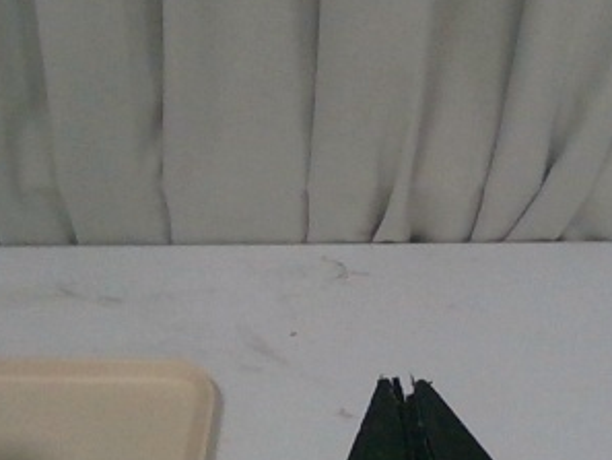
Operator: Tell me how far into the scene the plate at (141,430) sits, measured from the camera.
Robot: 45.9cm
Operator: The point at (19,157) — depth?
Robot: 56.3cm
Operator: what depth is the point at (1,1) at
Robot: 49.0cm
Operator: What's the distance from my viewpoint to the point at (530,21)?
Robot: 49.2cm
Operator: Along the viewing direction, how far away is the point at (153,386)?
Robot: 48.8cm
Operator: The point at (565,34) from the plate at (141,430), distance?
Robot: 34.2cm
Operator: Distance of the point at (19,157) relative to the point at (530,21)?
Robot: 34.9cm
Operator: how far away is the point at (423,29) from the camera in this shot
Robot: 48.5cm
